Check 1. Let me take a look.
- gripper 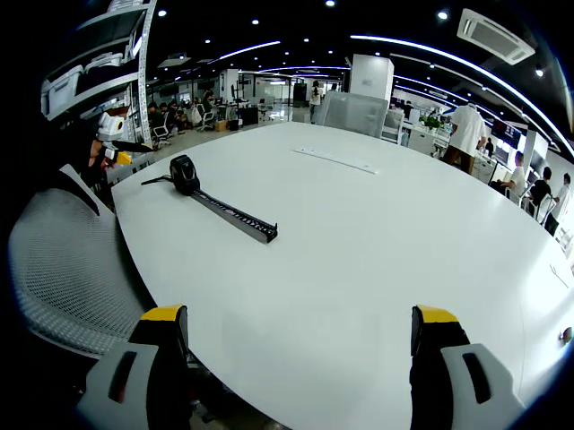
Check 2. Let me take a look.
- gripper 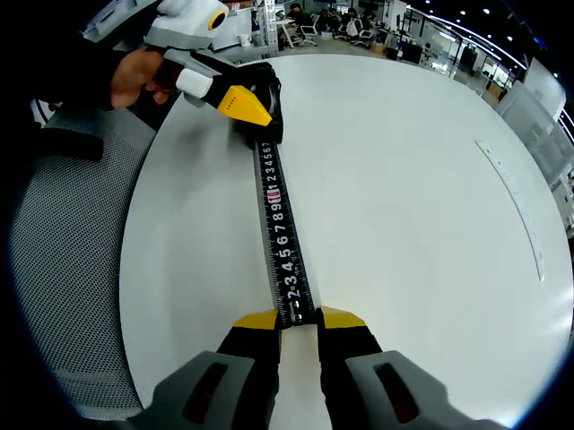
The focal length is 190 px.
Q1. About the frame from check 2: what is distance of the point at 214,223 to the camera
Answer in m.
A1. approximately 0.16 m

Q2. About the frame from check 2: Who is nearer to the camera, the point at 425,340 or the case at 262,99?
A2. the point at 425,340

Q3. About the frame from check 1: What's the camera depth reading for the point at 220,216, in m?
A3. approximately 0.34 m

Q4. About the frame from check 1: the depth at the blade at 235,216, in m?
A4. approximately 0.32 m

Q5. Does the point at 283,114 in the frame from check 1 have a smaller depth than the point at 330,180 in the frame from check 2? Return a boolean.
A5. false

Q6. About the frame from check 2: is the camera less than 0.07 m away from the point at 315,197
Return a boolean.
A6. false

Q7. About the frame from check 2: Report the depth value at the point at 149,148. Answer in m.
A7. approximately 0.25 m

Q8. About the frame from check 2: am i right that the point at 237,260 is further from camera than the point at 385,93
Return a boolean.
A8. false

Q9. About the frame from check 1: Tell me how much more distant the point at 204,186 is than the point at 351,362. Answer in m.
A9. approximately 0.28 m

